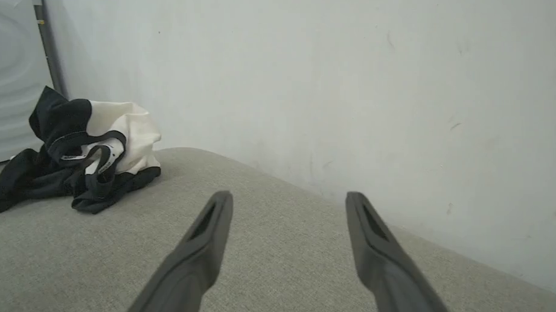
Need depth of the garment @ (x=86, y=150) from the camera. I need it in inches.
17.2 in

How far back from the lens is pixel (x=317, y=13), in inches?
19.6 in

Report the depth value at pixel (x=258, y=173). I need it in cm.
52.0 cm

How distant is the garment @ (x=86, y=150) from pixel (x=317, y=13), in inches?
16.5 in

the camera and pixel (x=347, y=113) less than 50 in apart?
yep

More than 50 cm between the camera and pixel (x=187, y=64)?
yep

